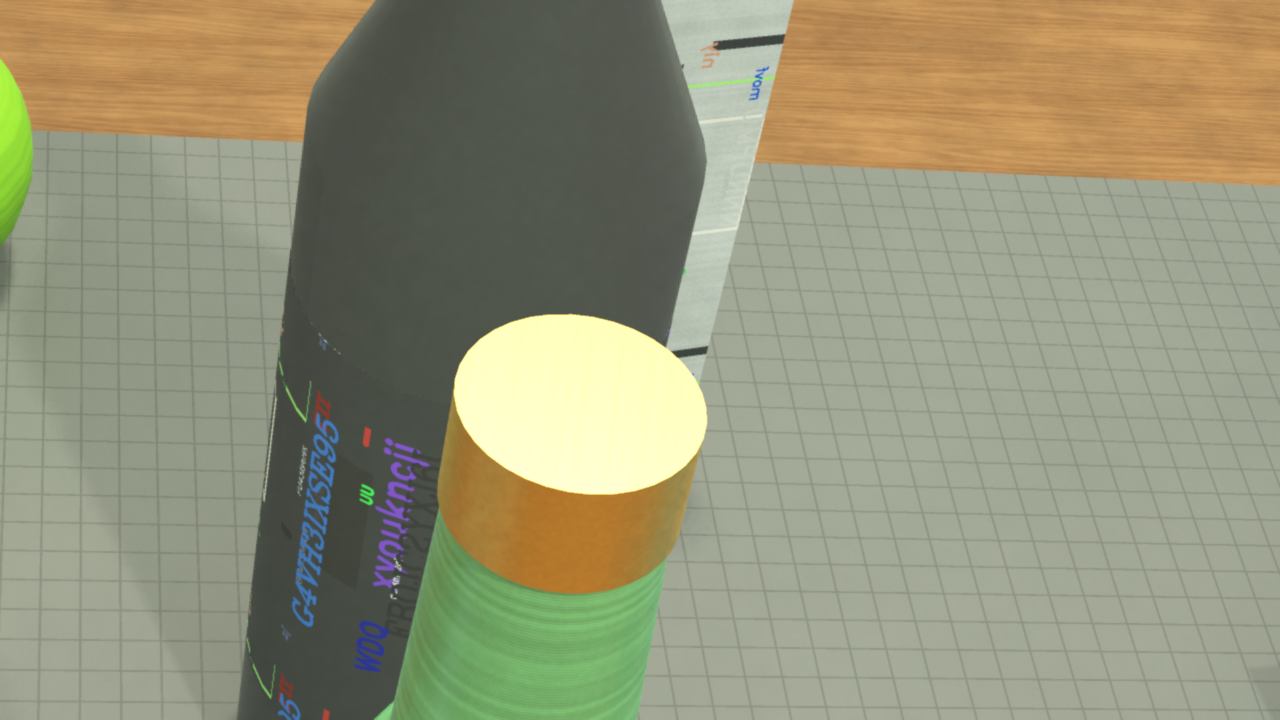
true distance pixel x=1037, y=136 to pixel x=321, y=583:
62.8 in
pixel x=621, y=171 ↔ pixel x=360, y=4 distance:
63.7 in
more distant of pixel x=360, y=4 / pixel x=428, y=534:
Pixel x=360, y=4
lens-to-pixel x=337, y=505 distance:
23.7 in
